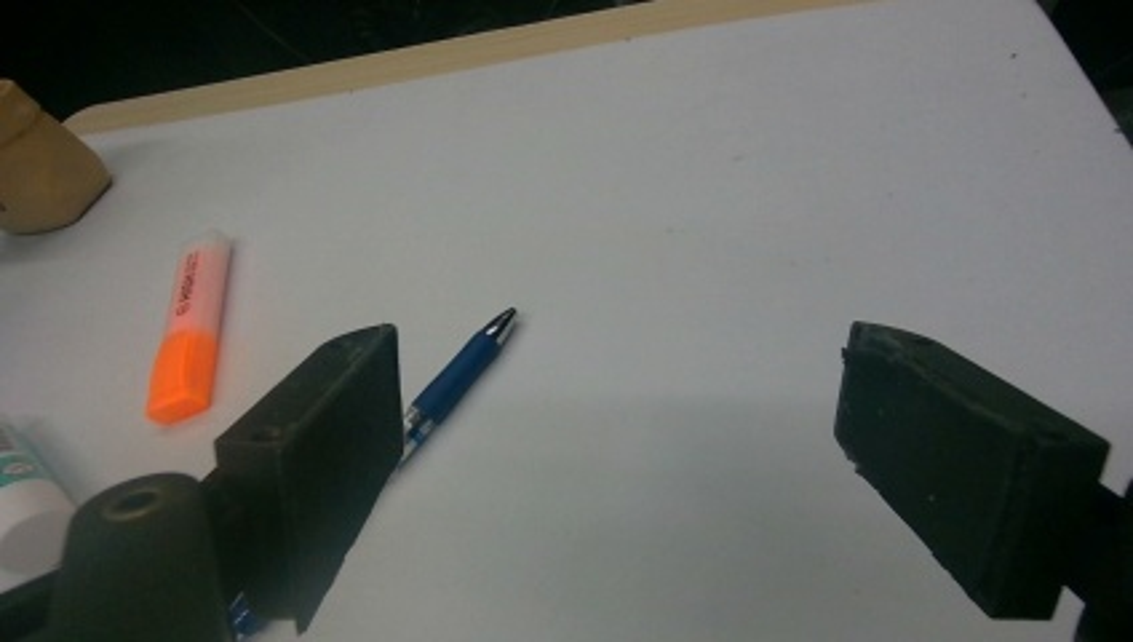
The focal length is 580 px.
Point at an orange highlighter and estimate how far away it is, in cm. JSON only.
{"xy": [183, 375], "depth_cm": 25.1}
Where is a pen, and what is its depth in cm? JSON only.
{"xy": [447, 389], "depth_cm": 21.3}
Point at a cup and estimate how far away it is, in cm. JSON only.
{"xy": [52, 172], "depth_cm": 38.0}
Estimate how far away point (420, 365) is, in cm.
23.4
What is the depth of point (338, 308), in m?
0.269
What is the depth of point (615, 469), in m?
0.186
